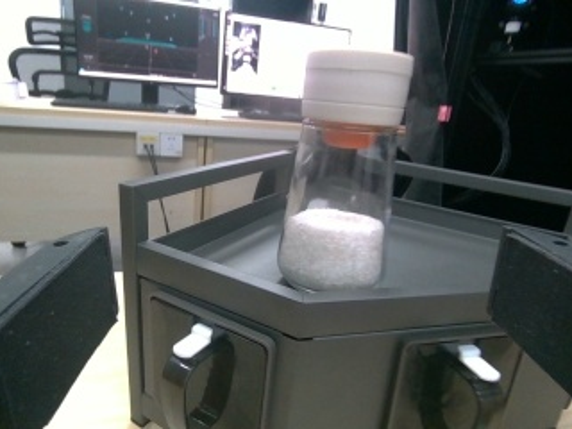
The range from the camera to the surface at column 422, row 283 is 0.28 meters.
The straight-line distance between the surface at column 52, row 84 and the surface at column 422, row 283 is 2.41 meters.
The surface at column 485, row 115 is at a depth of 1.50 meters.
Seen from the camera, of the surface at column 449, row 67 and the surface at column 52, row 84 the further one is the surface at column 52, row 84.
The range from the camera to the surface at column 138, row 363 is 0.24 meters.
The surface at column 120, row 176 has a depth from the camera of 1.49 meters.
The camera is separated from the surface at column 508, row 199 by 1.49 meters.
